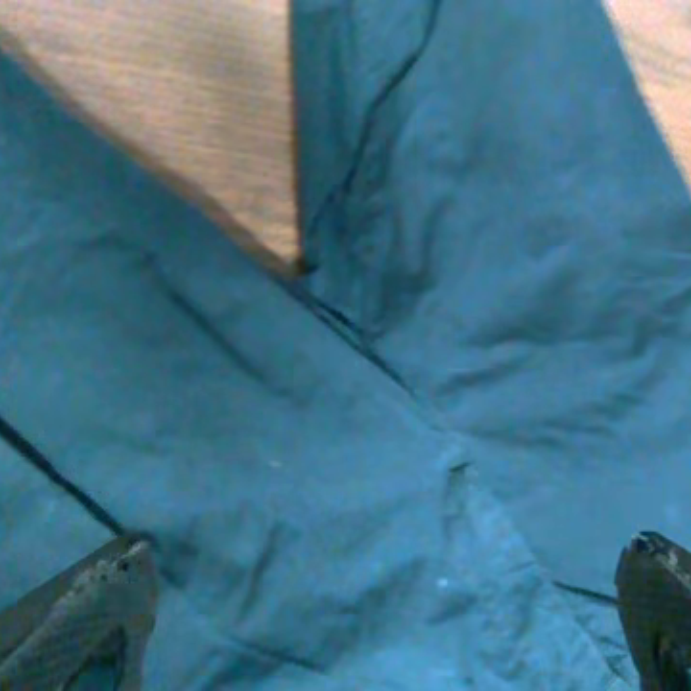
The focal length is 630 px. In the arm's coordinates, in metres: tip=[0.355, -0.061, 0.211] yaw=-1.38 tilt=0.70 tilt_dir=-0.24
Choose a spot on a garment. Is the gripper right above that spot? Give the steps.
Garment: pixel (392, 434)
Going straight down, the gripper lands at: (238, 489)
Offset right in the image ≈ 0.070 m
Offset up in the image ≈ 0.026 m
Image right, in the arm's axes = (cos(yaw), sin(yaw)) = (cos(-1.38), sin(-1.38)) = (0.190, -0.982)
Image up, in the arm's axes = (-sin(yaw), cos(yaw)) = (0.982, 0.190)
Move = offset right · image right + offset up · image up = 0.070 · (0.190, -0.982) + 0.026 · (0.982, 0.190) = (0.039, -0.064) m
Goal = tip + move = (0.355, -0.061) + (0.039, -0.064) = (0.394, -0.125) m
Length of the move = √(0.039² + (-0.064)²) = 0.075 m
Lined up (within 0.02 m)? 0.075 ≥ 0.02, so no
